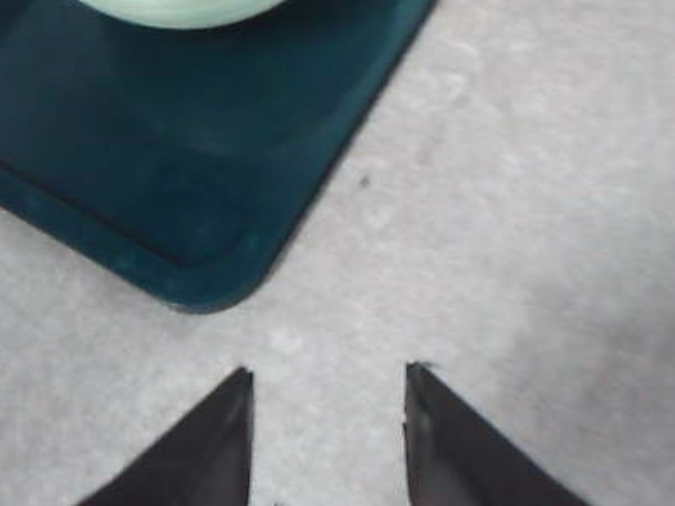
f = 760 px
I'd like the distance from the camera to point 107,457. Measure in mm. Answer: 242 mm
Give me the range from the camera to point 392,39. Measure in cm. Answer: 26.5 cm
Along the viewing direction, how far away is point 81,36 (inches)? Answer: 11.1 in
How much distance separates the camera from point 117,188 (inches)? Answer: 10.4 in
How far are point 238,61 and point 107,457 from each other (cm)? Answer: 14.1 cm
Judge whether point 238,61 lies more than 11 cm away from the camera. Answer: yes
